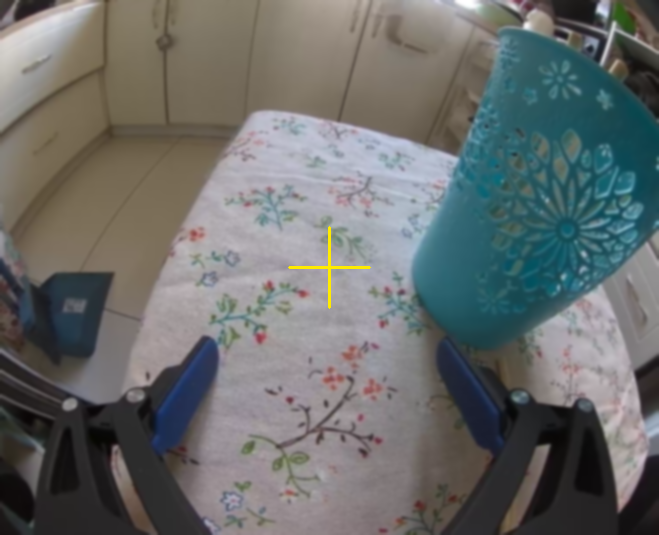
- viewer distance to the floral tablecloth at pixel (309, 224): 177 millimetres
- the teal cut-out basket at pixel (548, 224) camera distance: 76 millimetres
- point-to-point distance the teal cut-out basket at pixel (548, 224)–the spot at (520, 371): 119 millimetres
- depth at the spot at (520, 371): 141 millimetres
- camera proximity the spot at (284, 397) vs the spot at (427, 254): the spot at (284, 397)
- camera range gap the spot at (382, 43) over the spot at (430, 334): 513 millimetres
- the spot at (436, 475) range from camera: 95 millimetres
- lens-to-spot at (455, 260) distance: 126 millimetres
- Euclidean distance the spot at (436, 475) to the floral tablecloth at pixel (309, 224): 167 millimetres
